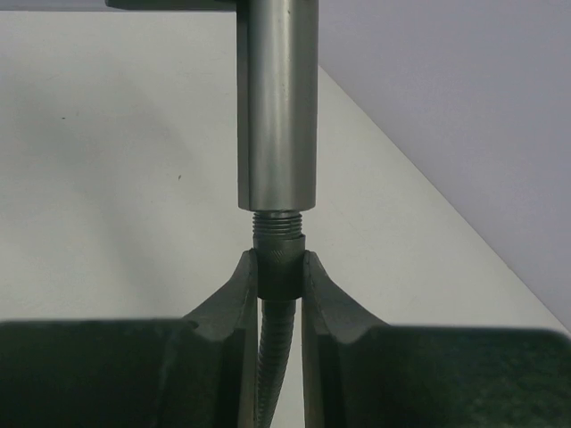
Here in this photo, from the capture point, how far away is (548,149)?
0.542m

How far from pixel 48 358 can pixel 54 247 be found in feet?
1.064

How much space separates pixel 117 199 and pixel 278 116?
0.937 ft

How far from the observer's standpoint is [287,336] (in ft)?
0.456

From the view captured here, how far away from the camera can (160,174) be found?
15.57 inches

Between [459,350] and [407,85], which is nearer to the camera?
[459,350]

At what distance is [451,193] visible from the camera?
2.196 feet

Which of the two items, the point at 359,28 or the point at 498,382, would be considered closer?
the point at 498,382

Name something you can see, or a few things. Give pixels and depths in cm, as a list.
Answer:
- hose (272, 357): 13.7 cm

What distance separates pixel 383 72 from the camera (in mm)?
668

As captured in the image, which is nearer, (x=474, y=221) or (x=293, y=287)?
(x=293, y=287)

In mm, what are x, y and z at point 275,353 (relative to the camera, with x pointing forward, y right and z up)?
(137, -4, -53)

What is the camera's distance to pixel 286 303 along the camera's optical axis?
0.136 m

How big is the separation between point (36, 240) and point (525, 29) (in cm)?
67.2

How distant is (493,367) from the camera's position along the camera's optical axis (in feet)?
0.104

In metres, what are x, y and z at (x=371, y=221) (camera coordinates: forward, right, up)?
(0.526, 0.128, -0.004)

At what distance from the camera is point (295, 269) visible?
135 mm

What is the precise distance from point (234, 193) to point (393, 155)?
0.374 metres
